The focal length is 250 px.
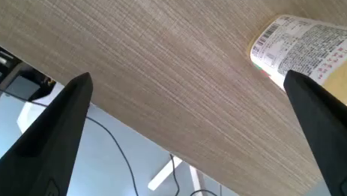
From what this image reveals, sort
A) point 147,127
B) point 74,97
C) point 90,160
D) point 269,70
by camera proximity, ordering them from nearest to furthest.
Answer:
point 74,97 < point 269,70 < point 147,127 < point 90,160

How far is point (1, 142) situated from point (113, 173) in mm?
557

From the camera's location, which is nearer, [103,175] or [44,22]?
[44,22]

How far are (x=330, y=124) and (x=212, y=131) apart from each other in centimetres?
22.8

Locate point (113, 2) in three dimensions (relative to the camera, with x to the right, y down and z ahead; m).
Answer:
(-0.060, -0.094, 0.239)

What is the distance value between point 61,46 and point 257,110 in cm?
24.0

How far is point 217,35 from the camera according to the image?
265mm

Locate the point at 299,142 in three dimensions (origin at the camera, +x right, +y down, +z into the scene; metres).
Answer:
(0.174, 0.062, 0.343)

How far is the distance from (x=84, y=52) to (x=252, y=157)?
0.847 ft

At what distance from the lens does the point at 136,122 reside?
29.9 centimetres

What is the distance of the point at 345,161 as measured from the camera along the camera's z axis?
85mm

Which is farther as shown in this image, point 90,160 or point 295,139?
point 90,160

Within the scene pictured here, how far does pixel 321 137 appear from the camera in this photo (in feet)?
0.326

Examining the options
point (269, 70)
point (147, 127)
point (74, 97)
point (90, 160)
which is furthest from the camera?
point (90, 160)

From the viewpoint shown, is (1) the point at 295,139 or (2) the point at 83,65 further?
(1) the point at 295,139

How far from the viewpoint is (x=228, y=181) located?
14.02 inches

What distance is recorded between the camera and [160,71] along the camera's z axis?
27.5 centimetres

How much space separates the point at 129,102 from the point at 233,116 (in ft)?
0.426

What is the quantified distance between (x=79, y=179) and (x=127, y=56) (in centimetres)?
112.4

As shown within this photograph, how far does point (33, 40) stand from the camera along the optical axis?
0.245 metres

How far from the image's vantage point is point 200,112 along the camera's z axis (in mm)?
304

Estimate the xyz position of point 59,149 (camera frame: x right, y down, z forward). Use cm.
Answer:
(-4.0, 1.8, 8.5)

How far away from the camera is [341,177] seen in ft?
0.288
